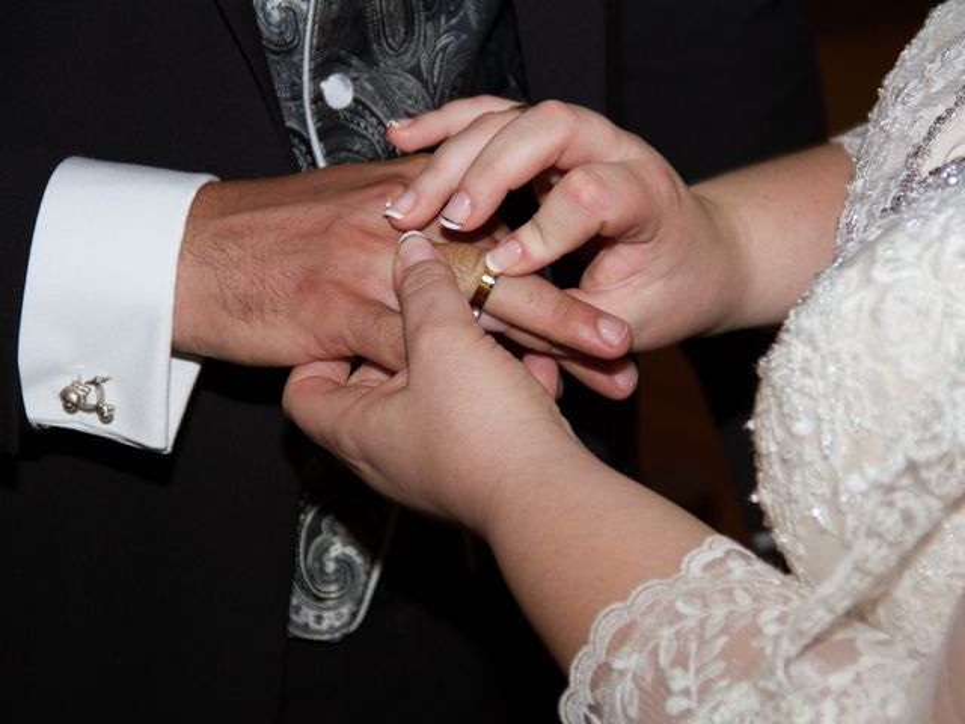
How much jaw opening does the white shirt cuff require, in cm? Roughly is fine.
6 cm.
